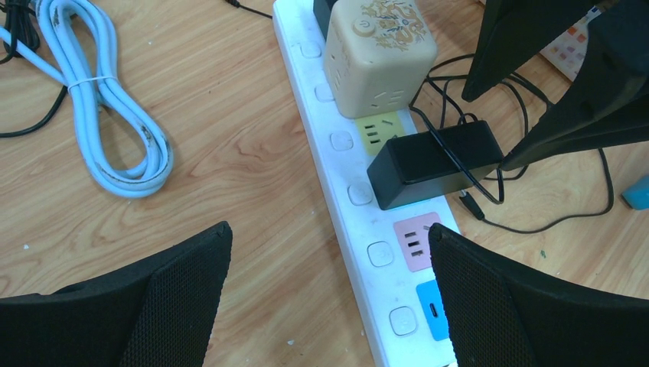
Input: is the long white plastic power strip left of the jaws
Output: no
